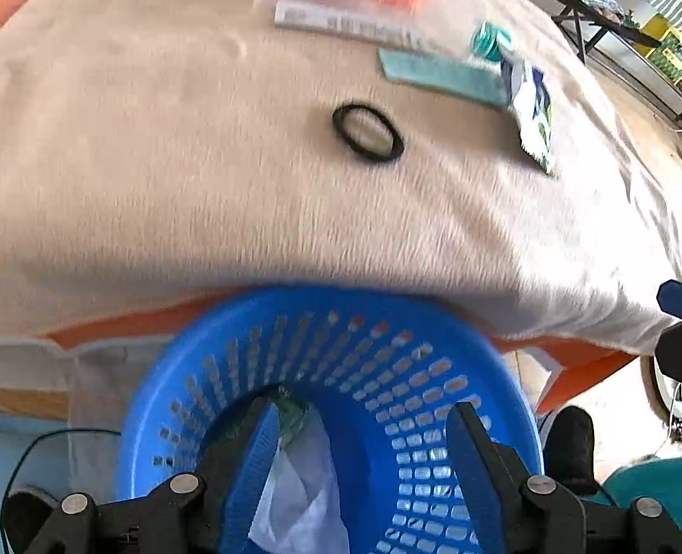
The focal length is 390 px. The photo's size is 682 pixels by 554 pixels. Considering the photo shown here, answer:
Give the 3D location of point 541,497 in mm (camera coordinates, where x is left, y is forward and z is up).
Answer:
(-42, 64, -46)

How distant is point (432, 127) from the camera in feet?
0.710

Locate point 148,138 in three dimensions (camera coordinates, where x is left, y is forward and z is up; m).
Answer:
(0.091, 0.158, 0.067)

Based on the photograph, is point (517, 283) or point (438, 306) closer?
point (517, 283)

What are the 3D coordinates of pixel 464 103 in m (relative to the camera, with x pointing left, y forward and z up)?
(-0.083, 0.238, 0.121)

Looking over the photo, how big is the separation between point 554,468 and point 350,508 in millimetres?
279

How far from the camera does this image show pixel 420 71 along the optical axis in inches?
9.11

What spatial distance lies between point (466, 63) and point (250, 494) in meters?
0.319

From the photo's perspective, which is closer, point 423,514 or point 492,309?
point 492,309

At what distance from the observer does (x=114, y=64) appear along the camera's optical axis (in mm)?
168

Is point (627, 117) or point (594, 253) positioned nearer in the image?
point (594, 253)

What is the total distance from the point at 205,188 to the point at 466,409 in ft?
0.441

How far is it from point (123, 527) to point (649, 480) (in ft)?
1.566

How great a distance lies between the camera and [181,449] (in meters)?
0.252

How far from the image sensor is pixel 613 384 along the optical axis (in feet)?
1.954

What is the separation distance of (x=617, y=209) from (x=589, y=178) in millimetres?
40

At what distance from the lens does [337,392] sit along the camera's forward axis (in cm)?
38.1

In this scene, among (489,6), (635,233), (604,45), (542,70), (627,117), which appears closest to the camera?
(635,233)

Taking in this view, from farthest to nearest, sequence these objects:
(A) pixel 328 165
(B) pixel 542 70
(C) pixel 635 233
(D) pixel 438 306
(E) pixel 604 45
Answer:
(E) pixel 604 45
(B) pixel 542 70
(C) pixel 635 233
(D) pixel 438 306
(A) pixel 328 165

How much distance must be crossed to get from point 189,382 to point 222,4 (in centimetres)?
25.8

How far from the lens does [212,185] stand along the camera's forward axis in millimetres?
160

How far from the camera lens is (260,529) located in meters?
0.324

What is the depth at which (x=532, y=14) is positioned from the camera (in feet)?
1.411
